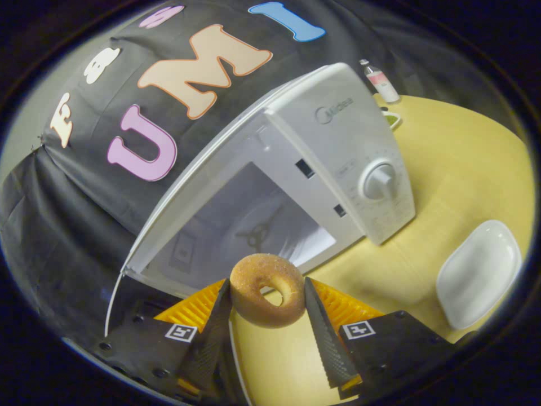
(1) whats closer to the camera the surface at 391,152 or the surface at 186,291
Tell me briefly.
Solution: The surface at 391,152 is the nearer one.
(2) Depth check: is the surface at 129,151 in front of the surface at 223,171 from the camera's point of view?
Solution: no
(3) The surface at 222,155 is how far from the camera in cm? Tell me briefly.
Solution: Depth: 15.1 centimeters.
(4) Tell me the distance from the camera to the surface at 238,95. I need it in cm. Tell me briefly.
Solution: That's 47.5 centimeters.
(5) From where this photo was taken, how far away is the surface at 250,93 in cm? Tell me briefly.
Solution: It's roughly 47.8 centimeters from the lens.
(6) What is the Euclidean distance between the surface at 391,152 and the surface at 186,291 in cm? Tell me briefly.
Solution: Somewhere around 39.3 centimeters.
